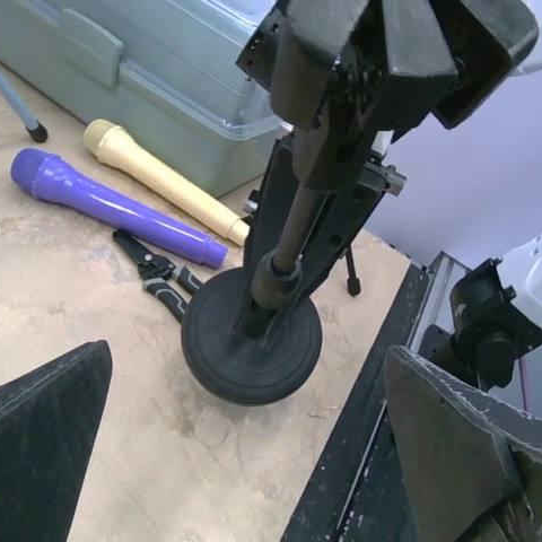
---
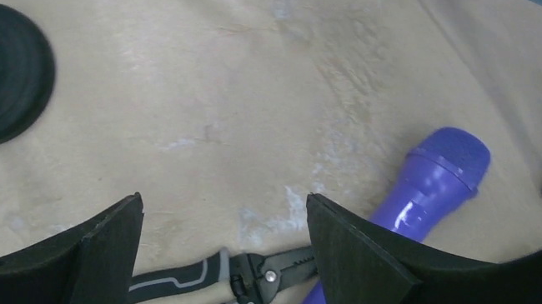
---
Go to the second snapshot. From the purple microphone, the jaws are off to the left as seen in the photo.
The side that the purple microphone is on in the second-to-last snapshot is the left.
